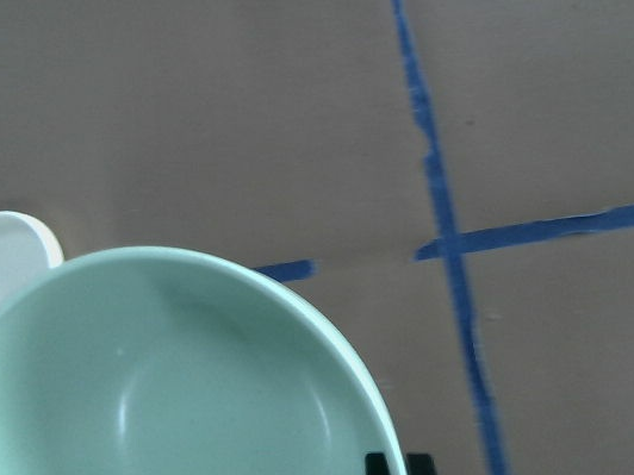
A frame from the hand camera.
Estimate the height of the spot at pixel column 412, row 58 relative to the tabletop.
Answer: around 0.0 cm
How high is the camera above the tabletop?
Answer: around 27.5 cm
